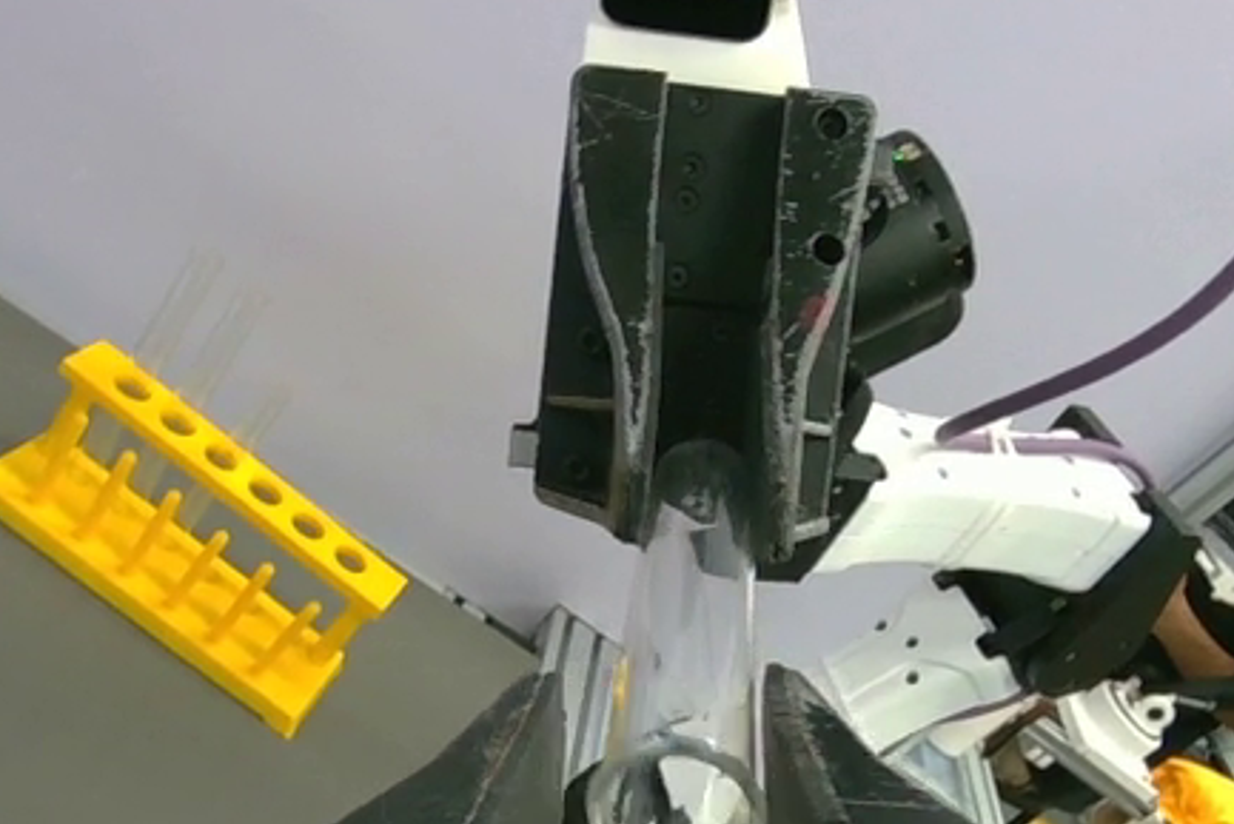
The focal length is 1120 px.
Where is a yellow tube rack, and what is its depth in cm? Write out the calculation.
Pixel: (180, 540)
Edge pixels: (47, 427), (344, 655)
Size in pixels = sqrt((344 - 47)**2 + (655 - 427)**2) = 374 px
Real size ~ 21.9 cm
Depth = focal length * real size / size in pixels = 1120 * 21.9 / 374 = 65.6 cm
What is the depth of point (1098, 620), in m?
0.54
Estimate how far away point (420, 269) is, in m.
0.80
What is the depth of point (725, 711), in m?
0.14
